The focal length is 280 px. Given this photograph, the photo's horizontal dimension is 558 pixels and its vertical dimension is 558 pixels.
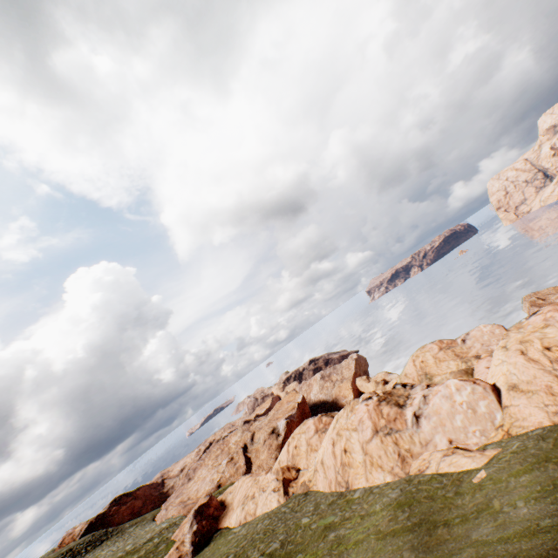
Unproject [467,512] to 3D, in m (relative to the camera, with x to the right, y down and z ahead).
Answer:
(9.01, 11.13, 13.31)

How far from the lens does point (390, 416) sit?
25.3 m

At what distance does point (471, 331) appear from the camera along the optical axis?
47.3 metres

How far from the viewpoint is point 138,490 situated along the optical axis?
7169cm

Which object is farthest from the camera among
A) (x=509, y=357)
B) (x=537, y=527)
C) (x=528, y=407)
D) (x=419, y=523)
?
(x=509, y=357)

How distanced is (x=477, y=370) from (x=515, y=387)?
16.7 metres

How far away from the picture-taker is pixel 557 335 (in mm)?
20906

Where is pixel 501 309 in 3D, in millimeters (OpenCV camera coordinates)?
(54194, 7530, 67875)

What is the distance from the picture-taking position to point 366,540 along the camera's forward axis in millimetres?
15273

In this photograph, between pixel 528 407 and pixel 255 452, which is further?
pixel 255 452

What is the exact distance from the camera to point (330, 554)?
54.0 feet

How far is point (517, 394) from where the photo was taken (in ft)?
67.8

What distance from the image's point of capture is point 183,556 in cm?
2917

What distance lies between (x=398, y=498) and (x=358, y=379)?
56.5 meters

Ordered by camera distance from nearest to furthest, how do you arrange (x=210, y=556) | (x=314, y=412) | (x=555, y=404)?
(x=555, y=404) < (x=210, y=556) < (x=314, y=412)

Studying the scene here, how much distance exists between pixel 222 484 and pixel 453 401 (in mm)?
47925

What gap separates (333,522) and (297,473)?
14.0 meters

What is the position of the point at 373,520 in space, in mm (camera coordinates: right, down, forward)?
(5844, 14892, 17234)

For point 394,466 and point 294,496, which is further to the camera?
point 294,496

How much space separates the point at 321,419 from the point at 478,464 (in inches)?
981

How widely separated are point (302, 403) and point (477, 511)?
5792 cm

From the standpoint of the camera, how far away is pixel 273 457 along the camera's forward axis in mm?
50094

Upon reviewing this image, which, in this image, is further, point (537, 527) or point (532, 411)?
point (532, 411)
